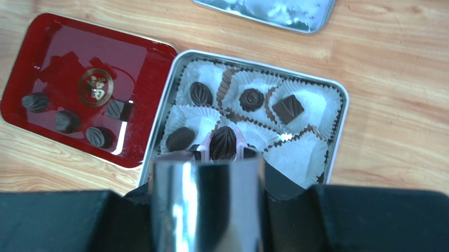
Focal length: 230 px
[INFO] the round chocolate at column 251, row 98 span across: 0.026 m
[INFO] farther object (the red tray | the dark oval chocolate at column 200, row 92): the red tray
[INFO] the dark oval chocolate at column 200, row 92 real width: 0.026 m
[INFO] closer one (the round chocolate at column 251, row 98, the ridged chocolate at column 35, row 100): the round chocolate
